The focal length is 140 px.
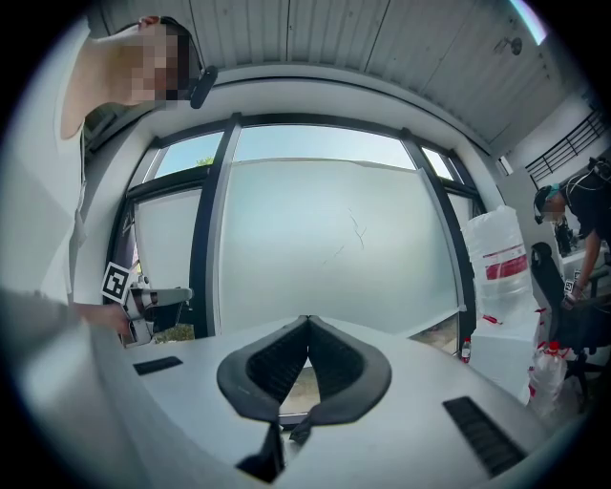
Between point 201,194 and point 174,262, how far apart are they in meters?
0.421

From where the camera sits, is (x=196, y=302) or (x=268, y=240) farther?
(x=268, y=240)

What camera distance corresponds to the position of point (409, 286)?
2.562 feet

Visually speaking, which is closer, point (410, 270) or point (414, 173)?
point (410, 270)

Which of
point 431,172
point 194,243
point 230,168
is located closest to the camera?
point 194,243

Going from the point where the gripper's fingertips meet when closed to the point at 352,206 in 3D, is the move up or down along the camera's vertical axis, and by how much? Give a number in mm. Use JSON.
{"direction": "up", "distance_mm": 289}

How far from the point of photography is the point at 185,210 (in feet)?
2.415

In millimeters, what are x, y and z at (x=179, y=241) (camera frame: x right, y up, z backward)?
(-749, 16, -683)

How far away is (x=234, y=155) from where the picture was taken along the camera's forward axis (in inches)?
36.05

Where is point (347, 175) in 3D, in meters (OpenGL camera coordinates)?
(0.287, 0.488, -0.944)

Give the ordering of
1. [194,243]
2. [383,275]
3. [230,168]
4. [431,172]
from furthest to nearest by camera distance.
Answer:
1. [431,172]
2. [230,168]
3. [383,275]
4. [194,243]

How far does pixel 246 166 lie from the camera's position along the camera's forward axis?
870 millimetres

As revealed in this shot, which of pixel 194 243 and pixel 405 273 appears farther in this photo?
pixel 405 273

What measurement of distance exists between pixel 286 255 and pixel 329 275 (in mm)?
250

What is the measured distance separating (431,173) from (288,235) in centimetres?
141.8

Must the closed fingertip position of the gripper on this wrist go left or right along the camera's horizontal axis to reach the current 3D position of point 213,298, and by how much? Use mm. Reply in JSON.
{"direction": "left", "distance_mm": 456}

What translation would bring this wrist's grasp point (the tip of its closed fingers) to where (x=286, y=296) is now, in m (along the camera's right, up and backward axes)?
(-0.097, -0.211, -0.585)

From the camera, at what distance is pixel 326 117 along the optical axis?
1.098 metres

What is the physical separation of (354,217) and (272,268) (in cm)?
57.2

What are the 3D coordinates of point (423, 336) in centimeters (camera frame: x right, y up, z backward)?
(79.7, -63.9, -72.7)

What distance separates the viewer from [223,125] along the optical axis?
37.02 inches

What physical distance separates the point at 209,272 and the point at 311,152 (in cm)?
106.2

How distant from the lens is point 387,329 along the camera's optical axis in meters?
0.693

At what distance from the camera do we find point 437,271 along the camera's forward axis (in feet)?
2.750

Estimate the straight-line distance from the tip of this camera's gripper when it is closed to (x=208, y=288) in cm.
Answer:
67.7

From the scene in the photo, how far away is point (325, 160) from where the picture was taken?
956 millimetres

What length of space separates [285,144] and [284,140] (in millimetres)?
52
